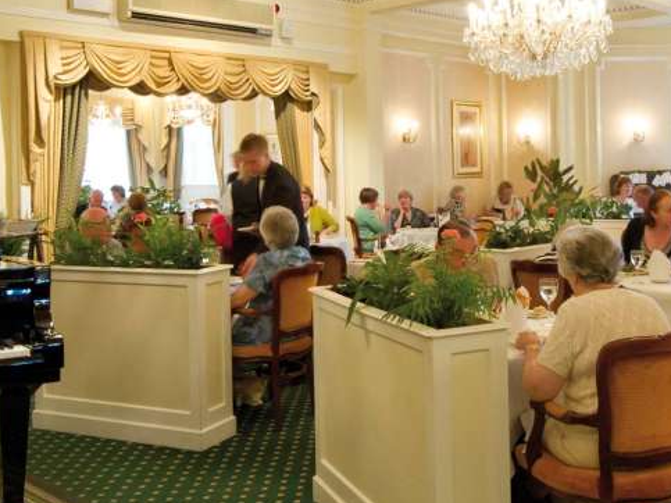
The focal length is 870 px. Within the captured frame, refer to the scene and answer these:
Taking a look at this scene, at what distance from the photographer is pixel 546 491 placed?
124 inches

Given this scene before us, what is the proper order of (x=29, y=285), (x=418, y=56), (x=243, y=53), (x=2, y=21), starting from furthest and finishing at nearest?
(x=418, y=56)
(x=243, y=53)
(x=2, y=21)
(x=29, y=285)

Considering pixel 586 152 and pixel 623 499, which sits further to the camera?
pixel 586 152

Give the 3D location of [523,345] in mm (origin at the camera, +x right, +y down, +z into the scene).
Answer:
(732, 365, 3335)

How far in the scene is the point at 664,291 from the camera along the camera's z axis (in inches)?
205

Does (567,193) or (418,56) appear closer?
(567,193)

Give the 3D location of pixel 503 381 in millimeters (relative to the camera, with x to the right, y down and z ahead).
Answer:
(610, 470, 3105)

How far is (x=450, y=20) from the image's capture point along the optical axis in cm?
1270

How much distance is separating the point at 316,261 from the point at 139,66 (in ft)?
13.4

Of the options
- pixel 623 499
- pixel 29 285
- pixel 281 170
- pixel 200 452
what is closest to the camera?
pixel 623 499

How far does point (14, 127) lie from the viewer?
8.59 m

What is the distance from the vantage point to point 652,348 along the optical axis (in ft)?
9.06

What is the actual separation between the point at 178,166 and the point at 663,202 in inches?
339

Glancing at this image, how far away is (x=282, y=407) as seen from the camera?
578cm

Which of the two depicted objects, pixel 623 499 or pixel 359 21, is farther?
pixel 359 21

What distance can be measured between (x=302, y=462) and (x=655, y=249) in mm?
2837

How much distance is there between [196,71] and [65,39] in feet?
4.77

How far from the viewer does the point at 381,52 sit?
39.1ft

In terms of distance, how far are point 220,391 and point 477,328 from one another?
2504 mm

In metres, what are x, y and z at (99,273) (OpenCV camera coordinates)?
(-1.39, 0.13, 5.33)

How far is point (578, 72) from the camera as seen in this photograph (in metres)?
13.3

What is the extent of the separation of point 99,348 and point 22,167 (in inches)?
151

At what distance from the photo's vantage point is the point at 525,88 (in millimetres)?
13734
